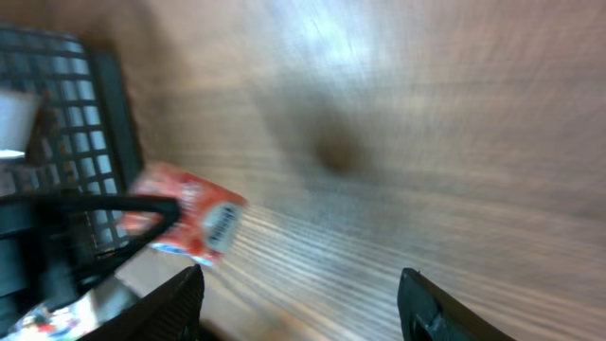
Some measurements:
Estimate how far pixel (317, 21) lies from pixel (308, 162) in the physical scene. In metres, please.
0.110

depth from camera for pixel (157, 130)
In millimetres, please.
430

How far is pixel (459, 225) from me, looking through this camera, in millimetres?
193

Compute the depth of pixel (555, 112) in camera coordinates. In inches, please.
5.9

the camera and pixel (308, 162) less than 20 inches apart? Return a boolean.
true

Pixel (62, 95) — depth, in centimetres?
41.4

